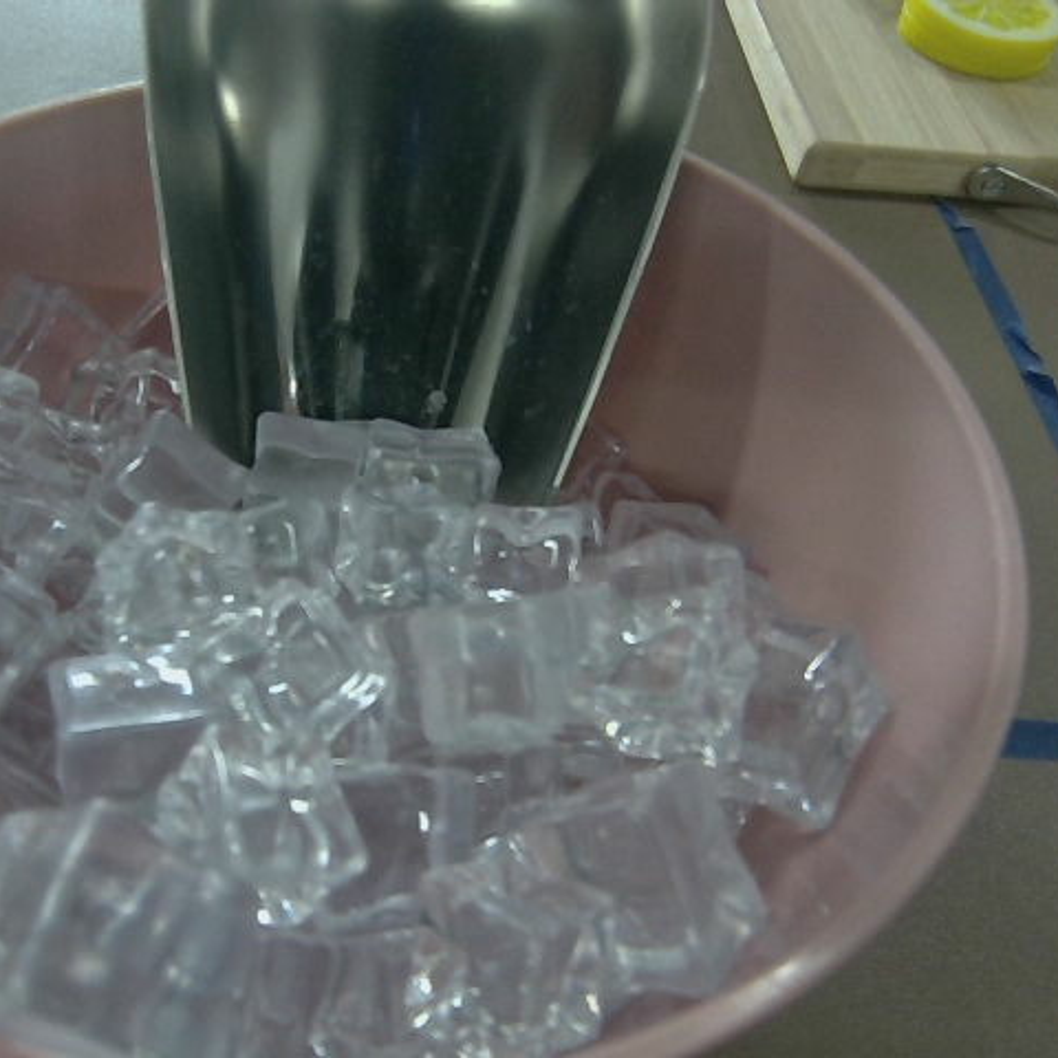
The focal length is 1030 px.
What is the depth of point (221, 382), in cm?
19.7
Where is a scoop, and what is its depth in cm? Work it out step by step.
Pixel: (479, 265)
Edges: (166, 251), (646, 251)
Size in pixels = 646 - 166 = 480 px
Actual size ≈ 8.9 cm
Depth = focal length * actual size / size in pixels = 1030 * 8.9 / 480 = 19.1 cm
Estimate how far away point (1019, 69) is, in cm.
39.2
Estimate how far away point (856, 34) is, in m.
0.407
